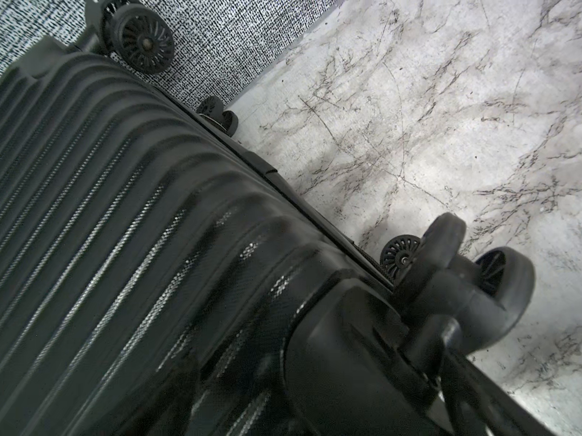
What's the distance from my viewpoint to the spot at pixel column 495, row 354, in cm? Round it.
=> 22
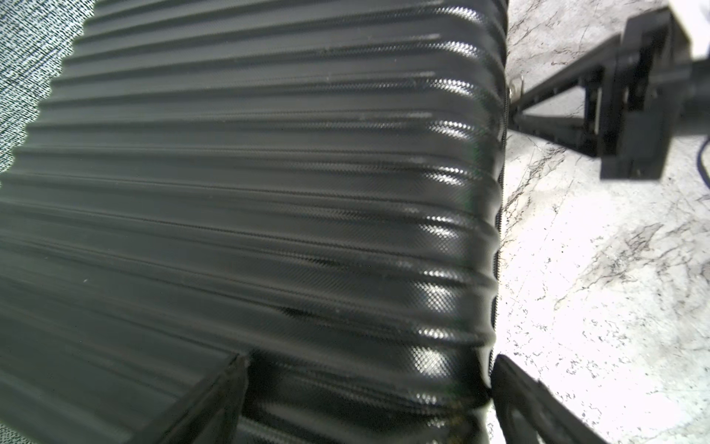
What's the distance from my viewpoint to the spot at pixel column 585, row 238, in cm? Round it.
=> 26
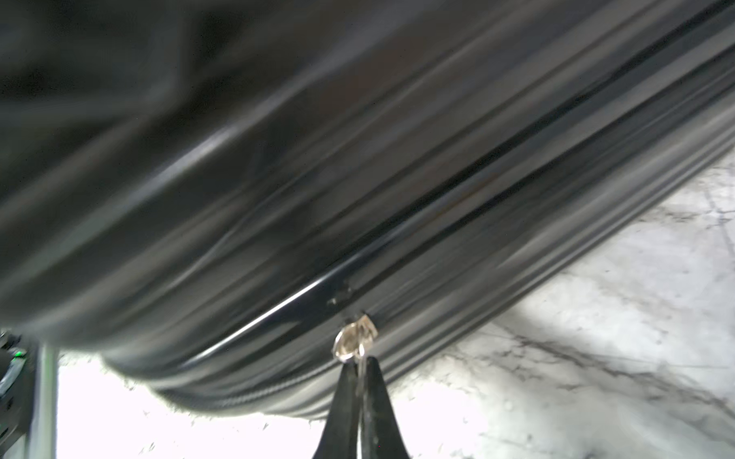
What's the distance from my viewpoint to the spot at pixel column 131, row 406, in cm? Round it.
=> 25
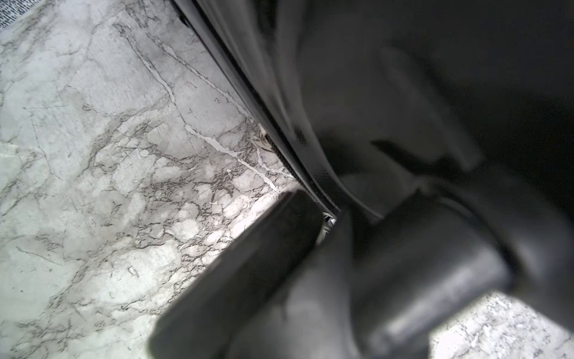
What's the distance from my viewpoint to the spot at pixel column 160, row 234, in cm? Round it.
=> 23
